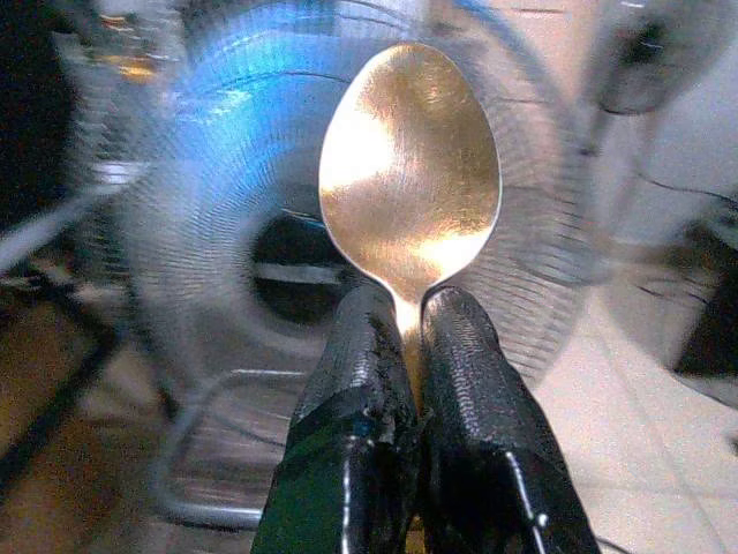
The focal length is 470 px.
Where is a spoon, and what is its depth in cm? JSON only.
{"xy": [409, 173], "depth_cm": 11.4}
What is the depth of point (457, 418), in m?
0.061
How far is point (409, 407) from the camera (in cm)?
6.5
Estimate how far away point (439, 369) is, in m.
0.070
